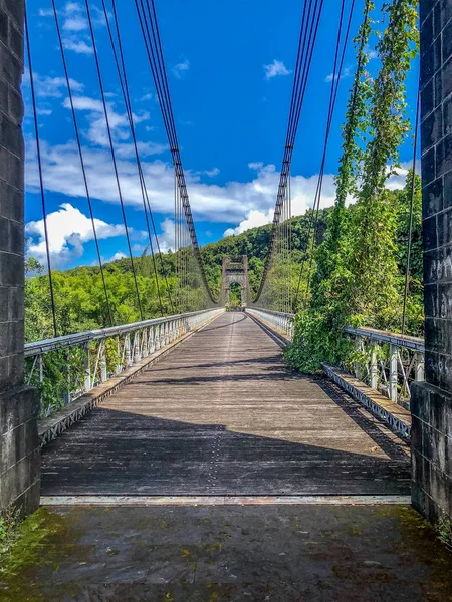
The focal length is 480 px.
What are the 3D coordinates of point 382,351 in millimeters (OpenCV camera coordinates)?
(1702, 553, 5281)

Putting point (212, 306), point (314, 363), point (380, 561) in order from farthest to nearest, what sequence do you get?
point (212, 306)
point (314, 363)
point (380, 561)

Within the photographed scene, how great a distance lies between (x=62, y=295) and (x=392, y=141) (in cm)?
3299

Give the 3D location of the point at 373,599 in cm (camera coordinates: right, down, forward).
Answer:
(54, 109, 177)

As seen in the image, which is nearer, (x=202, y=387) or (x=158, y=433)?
(x=158, y=433)

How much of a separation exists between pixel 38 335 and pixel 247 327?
942cm

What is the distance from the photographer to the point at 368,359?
5652 millimetres

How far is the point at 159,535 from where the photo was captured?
89.6 inches

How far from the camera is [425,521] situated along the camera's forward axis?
238 cm

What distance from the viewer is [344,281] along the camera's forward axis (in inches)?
294

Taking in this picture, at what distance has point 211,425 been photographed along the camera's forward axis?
174 inches

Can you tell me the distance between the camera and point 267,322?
81.4 feet

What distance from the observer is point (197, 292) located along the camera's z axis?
3138 centimetres

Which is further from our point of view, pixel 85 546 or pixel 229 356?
pixel 229 356

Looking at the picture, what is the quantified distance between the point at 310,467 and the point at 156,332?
7.82 meters

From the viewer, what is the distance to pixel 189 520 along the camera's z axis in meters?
2.44

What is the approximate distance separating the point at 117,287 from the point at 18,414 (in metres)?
42.6

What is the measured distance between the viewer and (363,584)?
1.87 metres

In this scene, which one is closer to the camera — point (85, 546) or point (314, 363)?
point (85, 546)

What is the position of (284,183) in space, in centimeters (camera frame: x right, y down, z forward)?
(322, -648, 2659)

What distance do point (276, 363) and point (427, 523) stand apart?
6649 millimetres

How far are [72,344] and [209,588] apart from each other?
329 centimetres

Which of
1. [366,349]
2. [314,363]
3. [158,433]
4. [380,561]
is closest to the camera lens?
[380,561]
